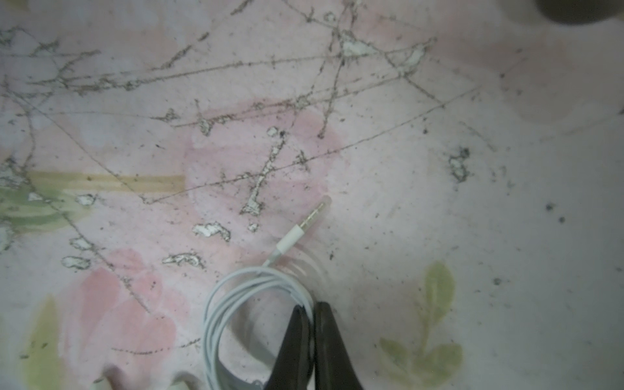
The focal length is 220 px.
Input: Would the point at (522, 346) be more than 6 cm from the camera in this shot? Return a boolean.
Output: true
Input: For the log: distance between the point at (322, 32) and the point at (354, 81)?
Output: 2.4 cm
Input: How far is the point at (354, 81) from me, looking through this camera?
Output: 9.3 cm
Input: For this image, is the camera closer to the point at (556, 29) or not, when compared with the point at (83, 264)? Return a boolean.
Output: true
Input: Give me the range from the camera to the point at (322, 32).
Output: 9.3 cm
Input: How far into the scene is the point at (353, 326), counting from the camera?
Output: 9.7 cm
